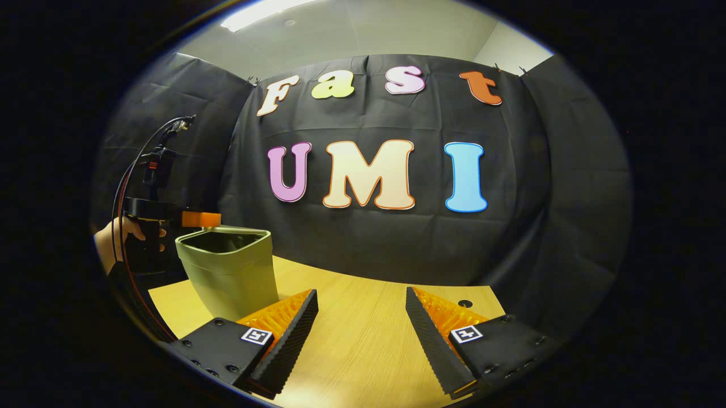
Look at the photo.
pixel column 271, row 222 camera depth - 84.8 centimetres.
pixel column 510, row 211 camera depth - 56.0 centimetres.
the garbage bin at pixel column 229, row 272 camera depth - 26.3 centimetres.
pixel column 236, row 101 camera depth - 79.4 centimetres.
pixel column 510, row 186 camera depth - 55.5 centimetres.
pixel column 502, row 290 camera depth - 59.0 centimetres.
